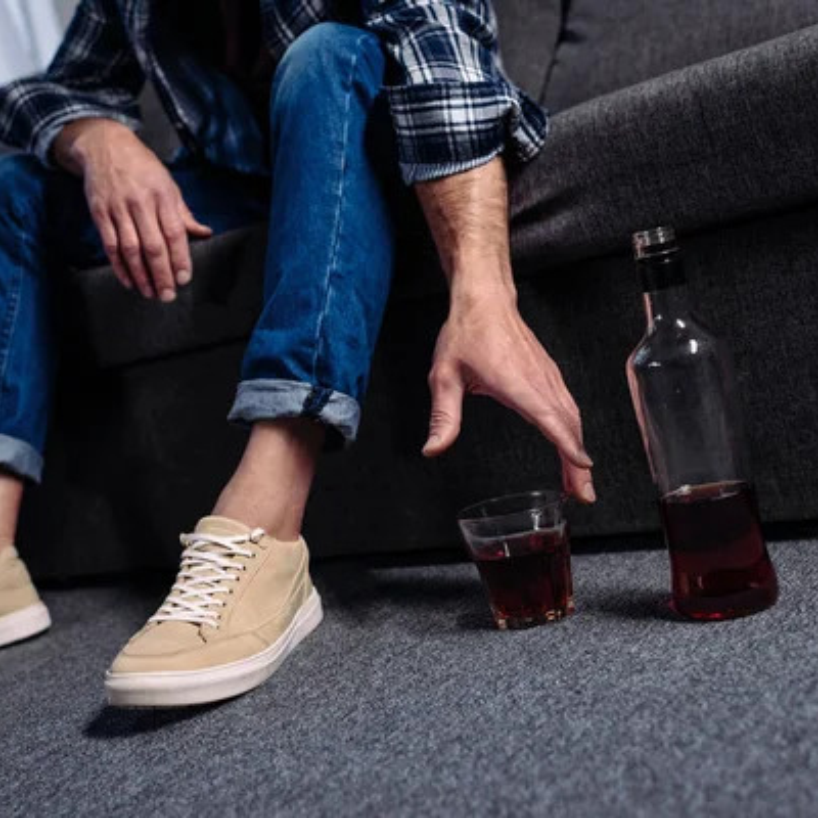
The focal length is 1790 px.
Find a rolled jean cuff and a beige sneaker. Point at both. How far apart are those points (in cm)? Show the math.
Rolled jean cuff: pixel (297, 405), depth ≈ 139.1 cm
Beige sneaker: pixel (219, 620), depth ≈ 133.8 cm
Offset in the image plane ≈ 17.0 cm
Depth offset = 139.1 - 133.8 = 5.3 cm
Distance = sqrt(offset in the image plane^2 + depth offset^2) = sqrt(17.0^2 + 5.3^2) = 17.8 cm
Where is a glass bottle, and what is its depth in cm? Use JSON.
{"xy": [696, 444], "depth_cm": 132.1}
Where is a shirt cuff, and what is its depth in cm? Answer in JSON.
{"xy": [463, 127], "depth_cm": 144.2}
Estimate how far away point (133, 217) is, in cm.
157.0
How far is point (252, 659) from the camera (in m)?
1.338
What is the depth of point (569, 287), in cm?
154.0
